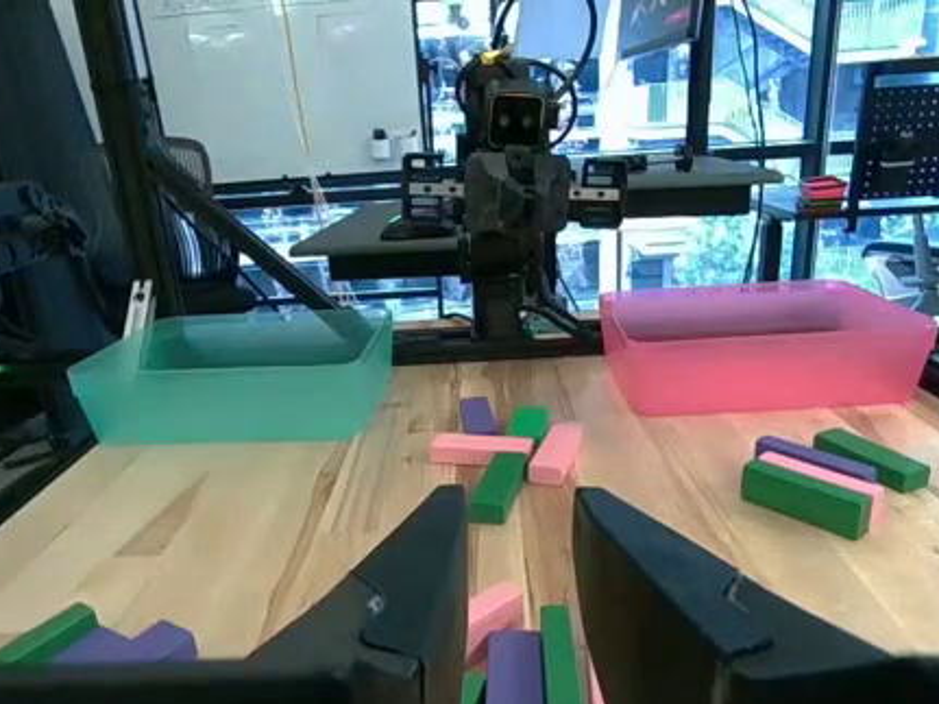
**If the robot picked up the small purple rectangular block seen at column 848, row 467, which way would it have to carry it in the image to reach the small green block seen at column 49, row 639, down or up?**
down

**To reach the pink block seen at column 552, row 465, which way would the small green block seen at column 49, row 639 need to slide across the image, right or left?**
right

**The small purple rectangular block seen at column 848, row 467 doesn't move. Which way, right or left, does the small green block seen at column 49, row 639 need to travel in the image to reach it?**
right

**To get the pink block seen at column 552, row 465 to the small green block seen at column 49, row 639, which way does it have to go in the frame: down or up?**
down

